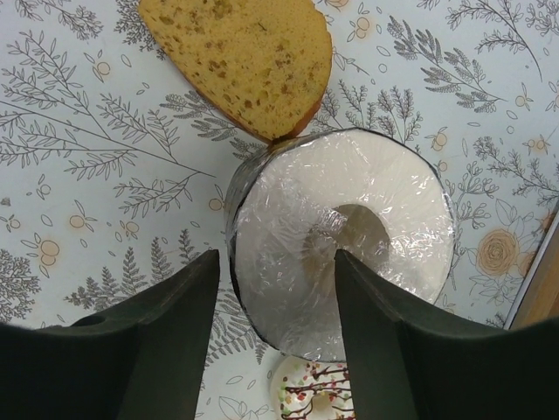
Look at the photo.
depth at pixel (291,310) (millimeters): 142
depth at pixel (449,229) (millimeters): 148
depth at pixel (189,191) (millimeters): 227
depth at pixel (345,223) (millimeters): 139
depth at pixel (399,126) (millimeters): 248
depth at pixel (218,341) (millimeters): 246
